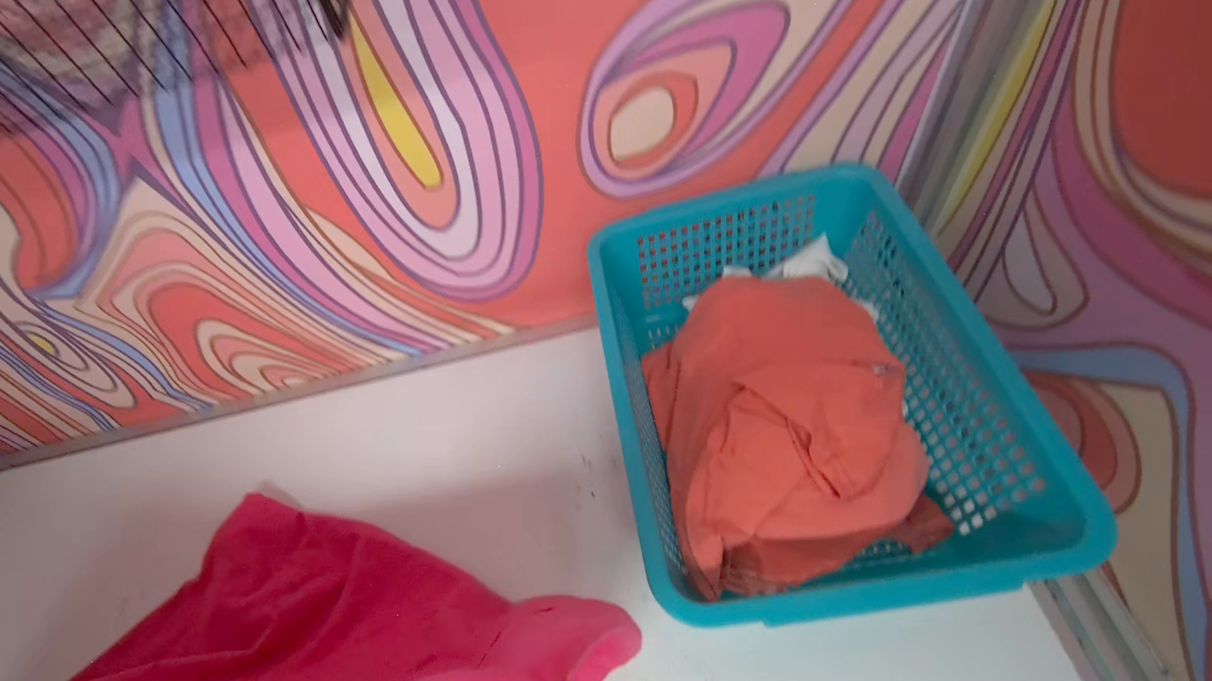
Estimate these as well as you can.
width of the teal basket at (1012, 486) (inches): 10
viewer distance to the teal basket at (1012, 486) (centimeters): 35
